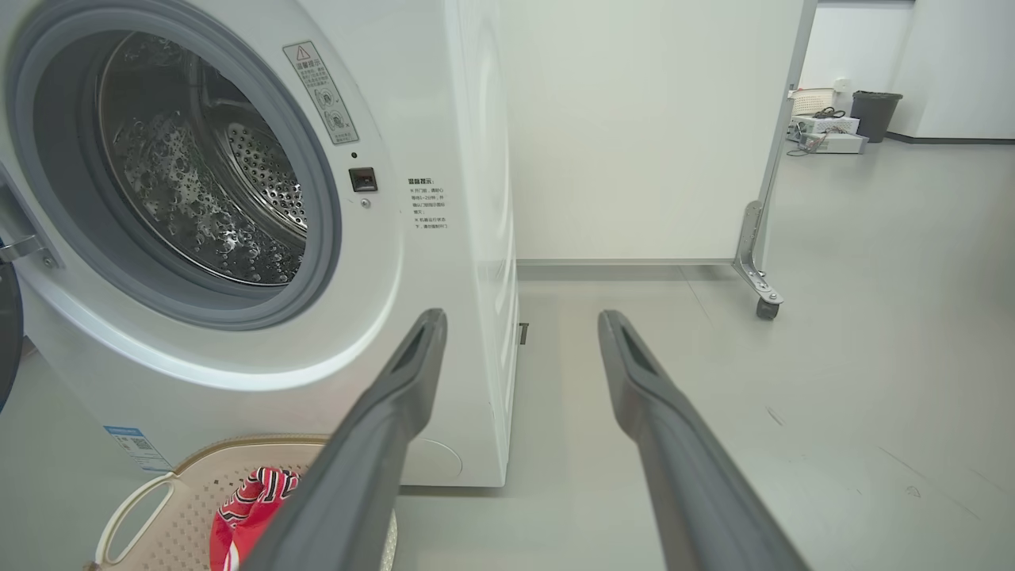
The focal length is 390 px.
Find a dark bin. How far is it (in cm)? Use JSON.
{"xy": [875, 115], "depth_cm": 236.4}
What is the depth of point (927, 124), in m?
2.288
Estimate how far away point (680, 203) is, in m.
0.867
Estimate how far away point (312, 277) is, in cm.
36.0
